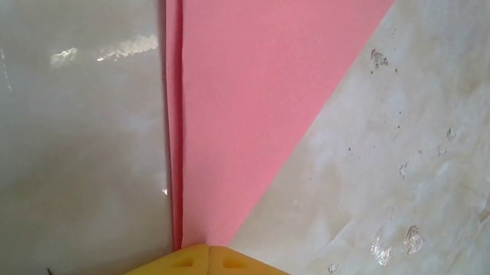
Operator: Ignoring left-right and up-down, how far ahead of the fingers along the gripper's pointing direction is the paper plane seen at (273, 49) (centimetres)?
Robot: 2.9
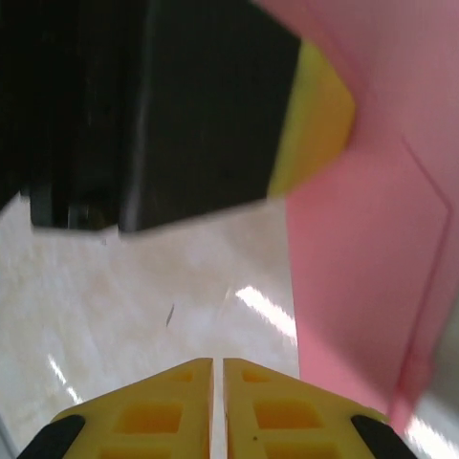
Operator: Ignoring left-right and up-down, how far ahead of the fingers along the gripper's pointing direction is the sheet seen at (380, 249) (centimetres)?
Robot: 2.7
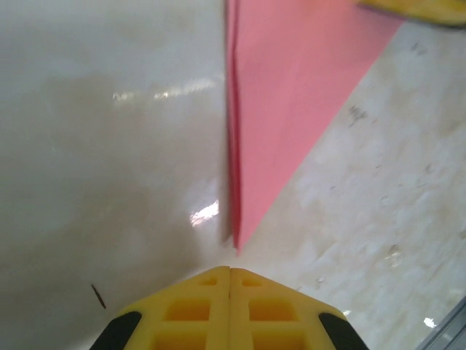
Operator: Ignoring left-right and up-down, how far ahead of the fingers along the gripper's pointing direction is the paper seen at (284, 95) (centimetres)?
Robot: 4.0
